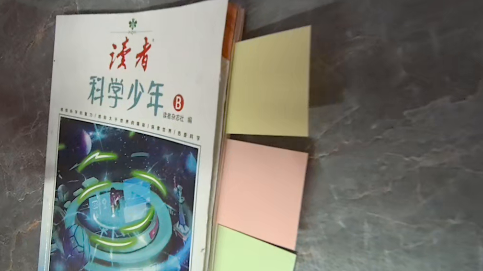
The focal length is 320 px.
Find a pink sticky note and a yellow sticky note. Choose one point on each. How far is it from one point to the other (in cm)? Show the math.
Pink sticky note: pixel (262, 182), depth ~ 19.7 cm
Yellow sticky note: pixel (268, 90), depth ~ 19.7 cm
Gap across the image ~ 5.2 cm
Depth gap = 19.7 - 19.7 = 0.0 cm
Distance = sqrt(gap across the image**2 + depth gap**2) = sqrt(5.2**2 + 0.0**2) = 5.2 cm
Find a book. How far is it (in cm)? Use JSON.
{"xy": [141, 66], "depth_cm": 25.1}
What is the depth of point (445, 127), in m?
0.15
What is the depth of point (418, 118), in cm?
16.0
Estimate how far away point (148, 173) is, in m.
0.25
